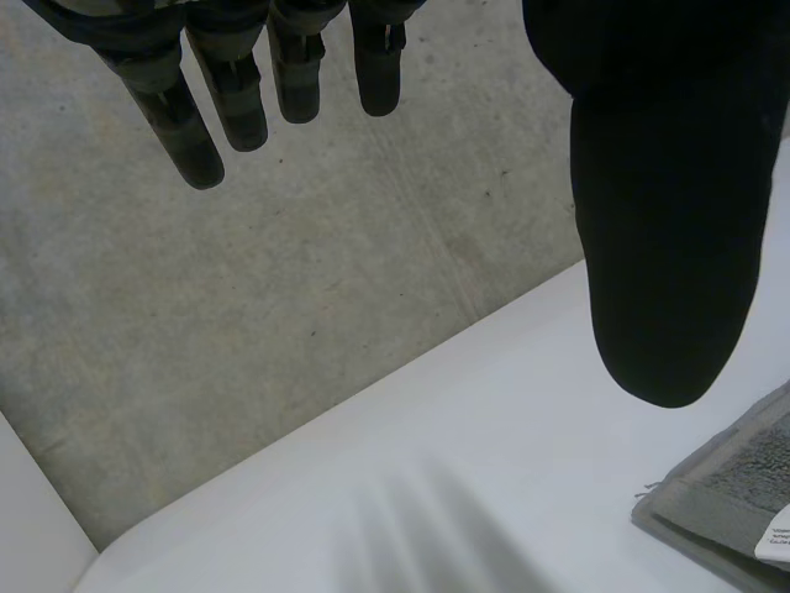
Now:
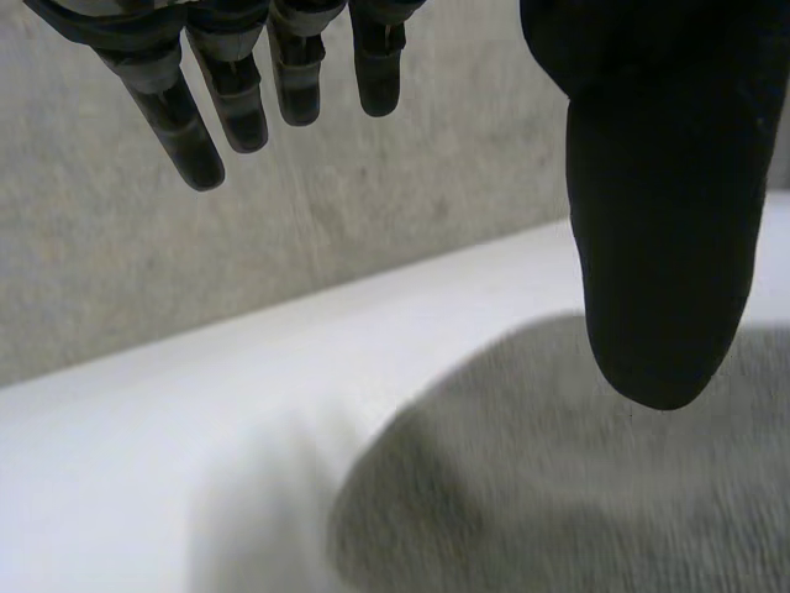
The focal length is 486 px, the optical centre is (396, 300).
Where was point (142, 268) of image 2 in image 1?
[307, 339]
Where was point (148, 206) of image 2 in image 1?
[301, 280]
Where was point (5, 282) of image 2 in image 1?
[198, 379]
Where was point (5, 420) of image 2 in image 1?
[233, 505]
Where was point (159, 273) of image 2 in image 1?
[323, 340]
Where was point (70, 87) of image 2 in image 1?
[218, 191]
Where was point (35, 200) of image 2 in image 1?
[208, 299]
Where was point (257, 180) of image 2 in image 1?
[391, 230]
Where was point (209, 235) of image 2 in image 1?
[359, 293]
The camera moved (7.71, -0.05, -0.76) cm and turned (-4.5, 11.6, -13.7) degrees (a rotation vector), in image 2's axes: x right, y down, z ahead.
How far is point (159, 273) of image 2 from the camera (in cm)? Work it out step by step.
In image 1: (323, 340)
Lens distortion: small
Corrected for the turn = (323, 340) rotated by (4.5, -11.6, 13.7) degrees = (216, 272)
Parallax in x = 216 − 159 = 57 px
Pixels from centre = 216 − 396 = -180 px
Depth = (focal length × move right − pixels from centre × move ahead) / parallax = (486 × 7.71 − (-180) × (-0.76)) / 57 = (3747.06 − 136.8) / 57 = 3610.26 / 57 = 63.3 cm
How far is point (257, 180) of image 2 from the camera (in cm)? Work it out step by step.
In image 1: (391, 230)
Lens distortion: small
Corrected for the turn = (391, 230) rotated by (4.5, -11.6, 13.7) degrees = (313, 178)
Parallax in x = 313 − 257 = 56 px
Pixels from centre = 313 − 396 = -83 px
Depth = (focal length × move right − pixels from centre × move ahead) / parallax = (486 × 7.71 − (-83) × (-0.76)) / 56 = (3747.06 − 63.08) / 56 = 3683.98 / 56 = 65.8 cm
